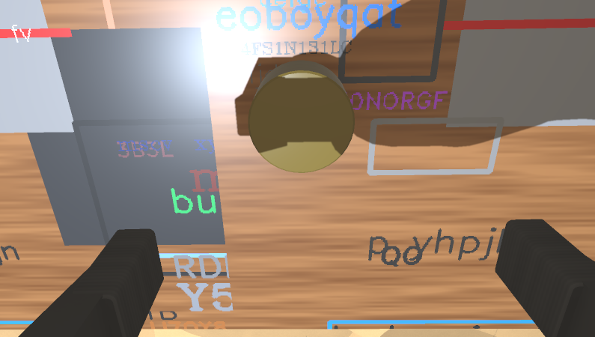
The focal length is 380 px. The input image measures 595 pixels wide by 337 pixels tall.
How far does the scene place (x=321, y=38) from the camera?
17.1 centimetres

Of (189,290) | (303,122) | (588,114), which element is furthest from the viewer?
(189,290)

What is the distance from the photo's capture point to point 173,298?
0.776 ft

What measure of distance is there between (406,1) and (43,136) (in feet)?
0.615

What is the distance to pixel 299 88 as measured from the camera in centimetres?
15.4

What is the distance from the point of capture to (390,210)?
209mm

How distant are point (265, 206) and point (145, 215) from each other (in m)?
0.068

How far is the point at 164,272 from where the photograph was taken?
0.228 m

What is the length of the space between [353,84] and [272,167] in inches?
2.31

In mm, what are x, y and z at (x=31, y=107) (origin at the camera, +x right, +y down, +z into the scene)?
(-131, -30, 185)

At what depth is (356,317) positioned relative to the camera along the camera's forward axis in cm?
24.2

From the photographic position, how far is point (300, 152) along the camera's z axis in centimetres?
16.5

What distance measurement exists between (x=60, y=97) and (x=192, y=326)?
0.159 meters

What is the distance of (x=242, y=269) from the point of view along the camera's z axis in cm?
22.7

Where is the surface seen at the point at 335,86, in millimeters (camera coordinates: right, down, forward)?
(15, -33, 153)

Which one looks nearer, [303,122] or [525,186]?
[303,122]

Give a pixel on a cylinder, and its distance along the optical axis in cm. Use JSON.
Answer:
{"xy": [301, 117], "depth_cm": 15.9}

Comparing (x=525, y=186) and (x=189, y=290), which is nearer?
(x=525, y=186)
